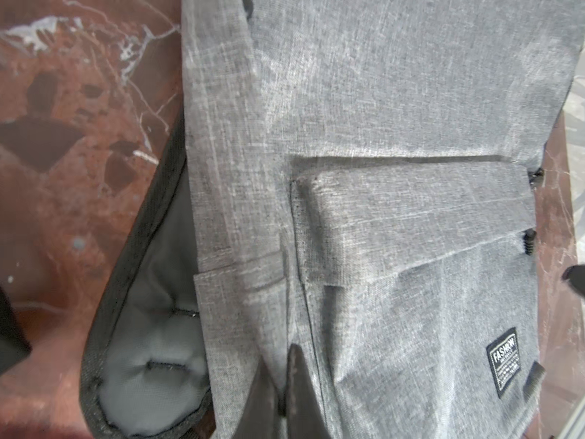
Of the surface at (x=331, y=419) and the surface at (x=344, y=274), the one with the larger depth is the surface at (x=331, y=419).
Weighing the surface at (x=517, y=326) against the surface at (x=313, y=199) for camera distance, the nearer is the surface at (x=313, y=199).
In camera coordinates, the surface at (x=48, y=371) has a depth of 11 cm.
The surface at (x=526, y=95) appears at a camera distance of 21 cm.
